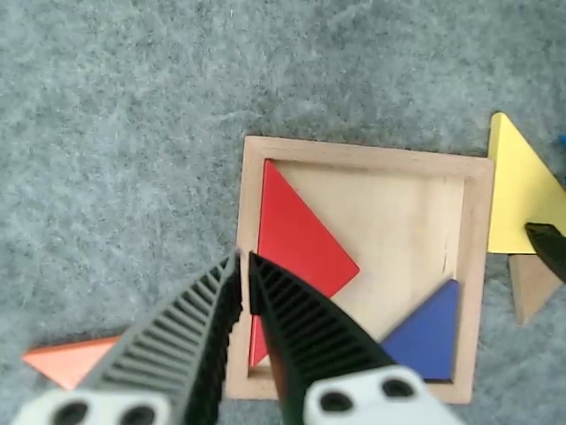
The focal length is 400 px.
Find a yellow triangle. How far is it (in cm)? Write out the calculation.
Position in the image: (527, 192)
Edge pixels: (494, 182), (558, 182)
Apparent size = 558 - 494 = 64 px
Actual size ≈ 3.4 cm
Depth = focal length * actual size / apparent size = 400 * 3.4 / 64 = 21.2 cm
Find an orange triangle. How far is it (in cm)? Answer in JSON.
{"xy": [65, 363], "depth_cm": 17.4}
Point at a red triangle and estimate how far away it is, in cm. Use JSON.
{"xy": [295, 241], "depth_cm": 18.6}
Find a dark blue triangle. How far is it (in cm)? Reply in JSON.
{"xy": [419, 344], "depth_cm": 19.3}
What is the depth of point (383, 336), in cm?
19.8
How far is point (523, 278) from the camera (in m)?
0.207
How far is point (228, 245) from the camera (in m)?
0.190
